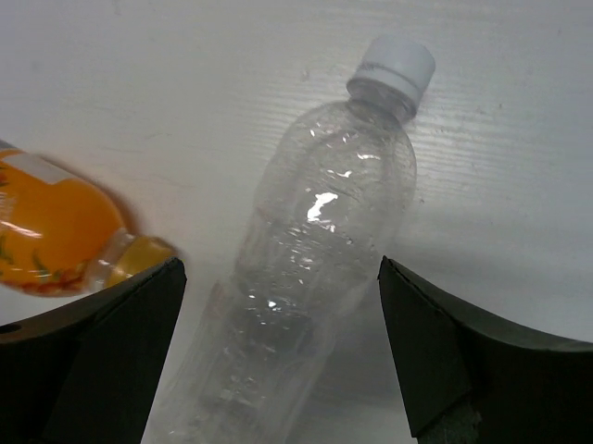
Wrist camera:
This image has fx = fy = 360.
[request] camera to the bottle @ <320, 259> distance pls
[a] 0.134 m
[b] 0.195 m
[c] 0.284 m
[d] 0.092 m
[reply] [b]
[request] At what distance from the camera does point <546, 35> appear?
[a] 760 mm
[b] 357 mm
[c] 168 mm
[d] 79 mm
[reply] [c]
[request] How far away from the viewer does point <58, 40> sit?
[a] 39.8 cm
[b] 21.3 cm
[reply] [b]
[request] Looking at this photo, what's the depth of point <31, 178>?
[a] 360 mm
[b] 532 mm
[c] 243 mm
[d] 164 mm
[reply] [d]
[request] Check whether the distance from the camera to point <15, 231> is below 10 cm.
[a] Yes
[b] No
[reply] [b]
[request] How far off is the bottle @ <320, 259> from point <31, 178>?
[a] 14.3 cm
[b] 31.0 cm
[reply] [a]
